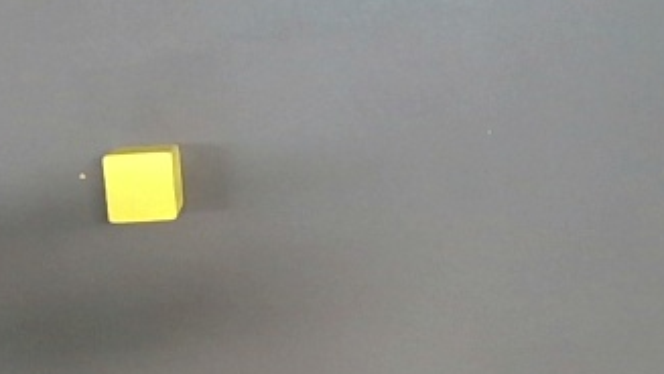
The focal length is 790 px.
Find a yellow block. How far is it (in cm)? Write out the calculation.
Position in the image: (141, 173)
Endpoints: (106, 187), (181, 181)
Size in the image = √((181 - 106)² + (187 - 181)²) = 75 px
Actual size ≈ 5.3 cm
Depth = focal length · actual size / size in the image = 790 · 5.3 / 75 = 55.8 cm
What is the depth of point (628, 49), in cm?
57.6
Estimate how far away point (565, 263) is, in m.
0.605
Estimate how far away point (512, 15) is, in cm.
57.4
